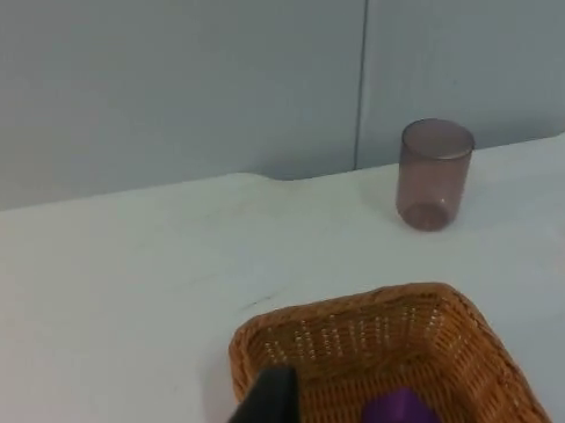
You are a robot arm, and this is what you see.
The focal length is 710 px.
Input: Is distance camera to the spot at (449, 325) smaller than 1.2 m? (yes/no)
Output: Yes
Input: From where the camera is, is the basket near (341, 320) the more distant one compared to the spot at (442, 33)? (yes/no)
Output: No
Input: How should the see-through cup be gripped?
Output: Gently, by its sides, keeping it upright
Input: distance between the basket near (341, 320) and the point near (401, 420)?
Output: 0.092 m
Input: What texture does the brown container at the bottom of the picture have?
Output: A woven, wicker-like texture
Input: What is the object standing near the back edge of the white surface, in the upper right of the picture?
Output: It is a translucent, brownish-pink cup.
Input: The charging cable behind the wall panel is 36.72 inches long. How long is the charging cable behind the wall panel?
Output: The charging cable is 36.72 inches long.
